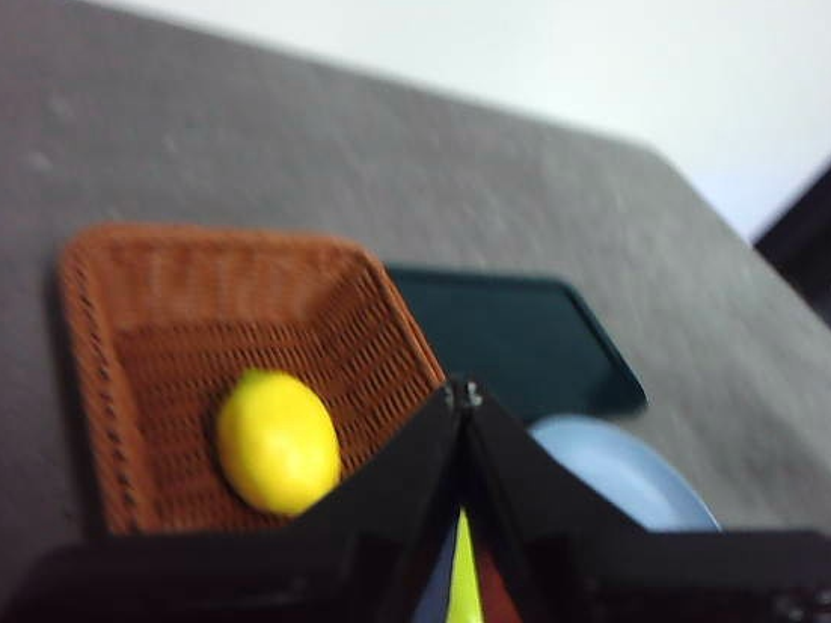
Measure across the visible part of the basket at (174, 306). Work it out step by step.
True span ≈ 19.4 cm
Edges: (80, 380), (440, 370)
Span in pixels = √((440 - 80)² + (380 - 370)²) = 360 px
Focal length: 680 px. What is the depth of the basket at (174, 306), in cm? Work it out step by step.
Depth = focal length × true span / span in pixels = 680 × 19.4 / 360 = 36.6 cm
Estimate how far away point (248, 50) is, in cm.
72.6
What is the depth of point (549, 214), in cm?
80.6
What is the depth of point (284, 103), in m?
0.68
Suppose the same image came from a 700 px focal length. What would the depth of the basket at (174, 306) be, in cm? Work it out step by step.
Depth = focal length × true span / span in pixels = 700 × 19.4 / 360 = 37.7 cm
